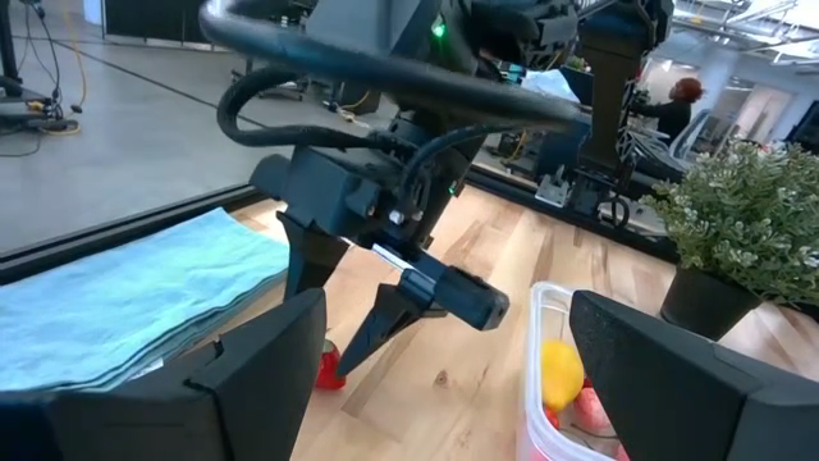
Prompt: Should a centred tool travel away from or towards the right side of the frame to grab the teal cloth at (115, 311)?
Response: away from

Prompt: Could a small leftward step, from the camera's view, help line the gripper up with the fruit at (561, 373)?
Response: no

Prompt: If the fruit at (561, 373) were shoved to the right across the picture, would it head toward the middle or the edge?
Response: the edge

